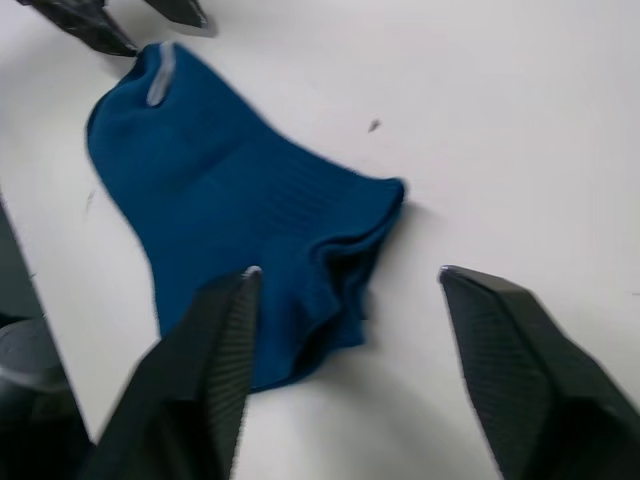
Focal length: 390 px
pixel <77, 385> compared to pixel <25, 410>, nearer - pixel <77, 385>
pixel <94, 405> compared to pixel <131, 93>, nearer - pixel <94, 405>
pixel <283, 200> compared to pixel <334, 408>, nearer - pixel <334, 408>
